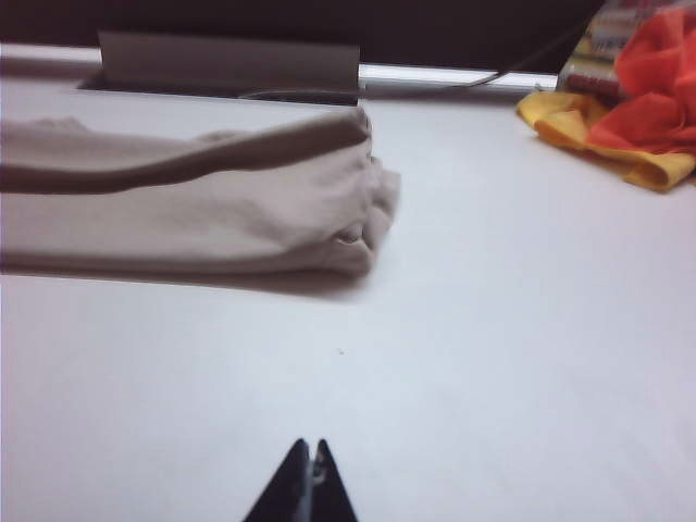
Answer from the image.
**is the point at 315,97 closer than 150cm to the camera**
yes

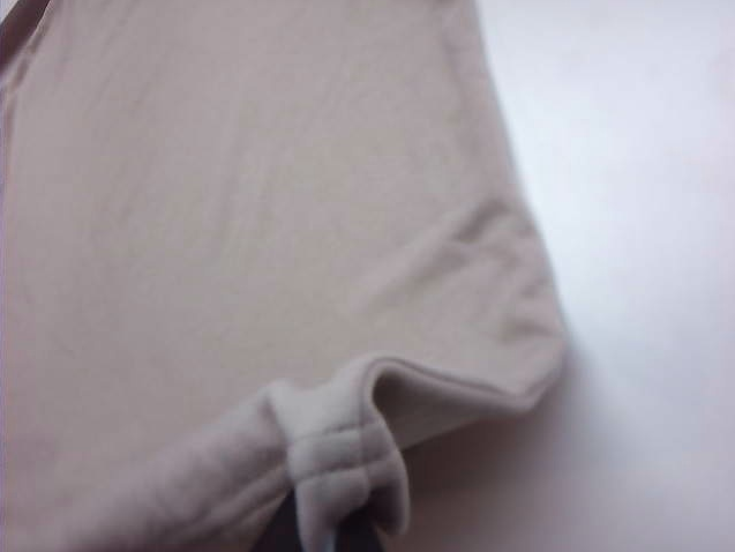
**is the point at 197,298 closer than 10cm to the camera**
no

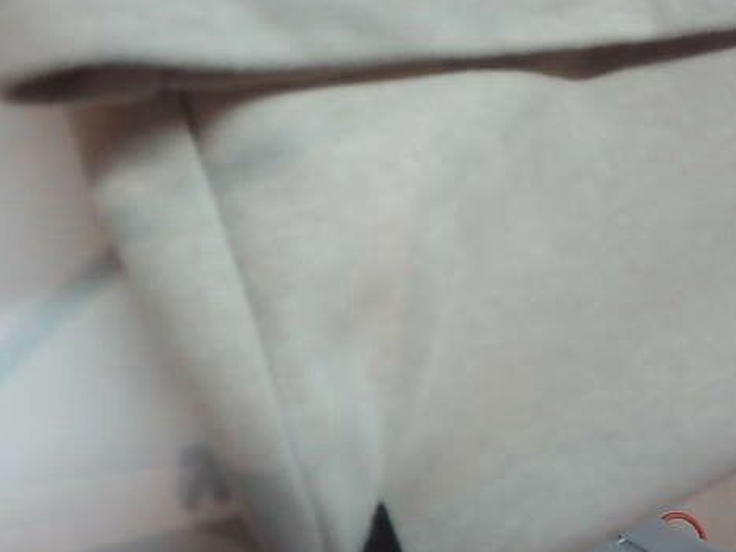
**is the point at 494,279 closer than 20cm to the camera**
yes

